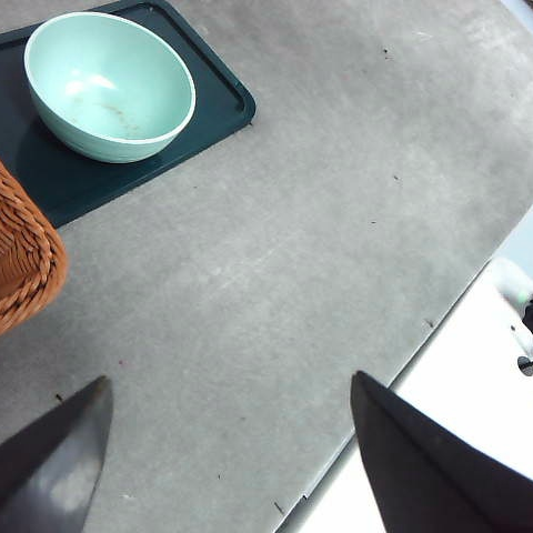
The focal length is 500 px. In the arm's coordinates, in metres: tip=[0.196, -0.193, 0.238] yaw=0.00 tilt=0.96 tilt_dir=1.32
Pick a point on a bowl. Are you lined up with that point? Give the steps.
Bowl: at (109, 83)
Spot straight below the gripper: (114, 502)
Error right in the image ≈ -0.046 m
Error up in the image ≈ 0.315 m
Image right, in the arm's axes = (cos(yaw), sin(yaw)) = (cos(0.00), sin(0.00)) = (1.000, 0.000)
Image up, in the arm's axes = (-sin(yaw), cos(yaw)) = (0.000, 1.000)
Move = error right * image right + error up * image up = -0.046 * (1.000, 0.000) + 0.315 * (0.000, 1.000) = (-0.046, 0.315) m
New position = tip + move = (0.196, -0.193) + (-0.046, 0.315) = (0.150, 0.122) m
Length of the move = sqrt((-0.046)^2 + 0.315^2) = 0.318 m
Lined up (within 0.02 m)? 0.318 >= 0.02, so no
